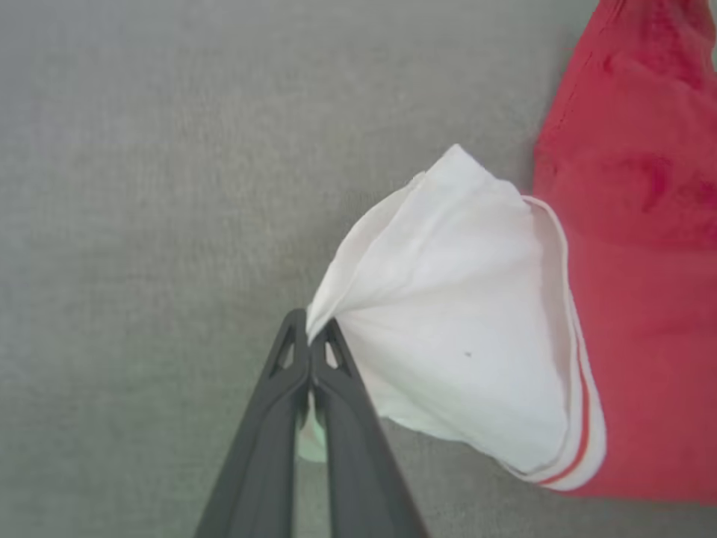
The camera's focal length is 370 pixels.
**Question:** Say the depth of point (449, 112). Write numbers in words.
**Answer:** Two hundred twenty-three millimetres.

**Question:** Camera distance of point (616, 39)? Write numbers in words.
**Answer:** Two hundred fifty-seven millimetres.

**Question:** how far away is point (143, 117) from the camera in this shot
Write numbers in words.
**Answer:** One hundred ninety-eight millimetres.

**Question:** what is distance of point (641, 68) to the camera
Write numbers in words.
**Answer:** Two hundred forty-nine millimetres.

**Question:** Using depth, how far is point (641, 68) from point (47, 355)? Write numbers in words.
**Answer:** Three hundred eighty-two millimetres.

